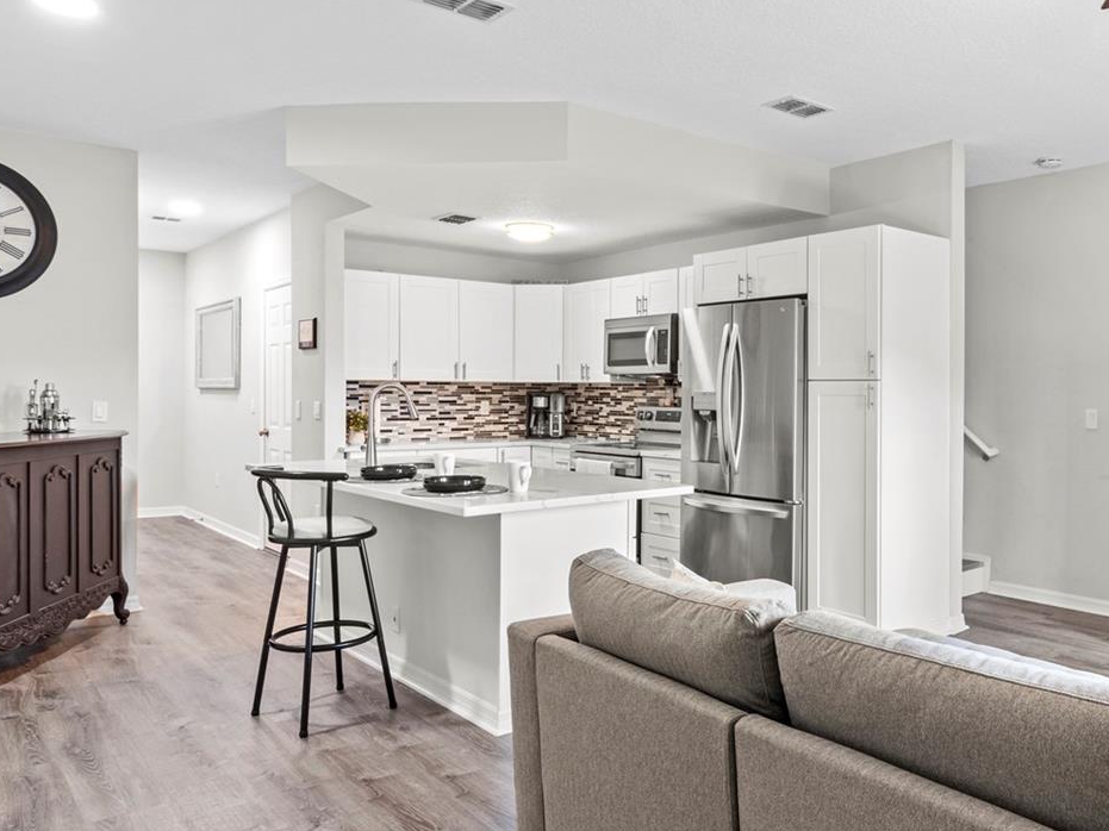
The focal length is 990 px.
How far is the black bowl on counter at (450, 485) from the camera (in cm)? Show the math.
Edge pixels: (422, 485), (486, 483)
True size: about 24.4 cm
Size in pixels = sqrt((486 - 422)^2 + (485 - 483)^2) = 64 px
Depth = focal length * true size / size in pixels = 990 * 24.4 / 64 = 377.4 cm
